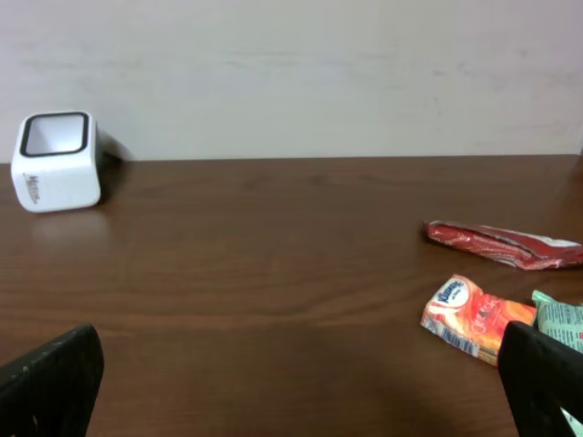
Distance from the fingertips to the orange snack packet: 0.252 meters.
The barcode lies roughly 0.253 meters from the fingertips.
